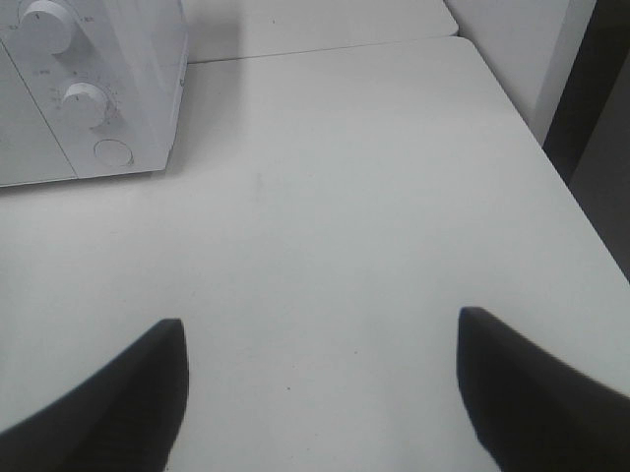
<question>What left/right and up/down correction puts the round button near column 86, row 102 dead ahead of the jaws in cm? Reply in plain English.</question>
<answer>The gripper is lined up with the round button near column 86, row 102 once it moves 20.2 cm to the left and 1.5 cm up.</answer>
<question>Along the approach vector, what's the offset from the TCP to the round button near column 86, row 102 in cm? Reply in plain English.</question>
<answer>Measured along the approach axis, the fingertips are short of the round button near column 86, row 102 by 36.0 cm.</answer>
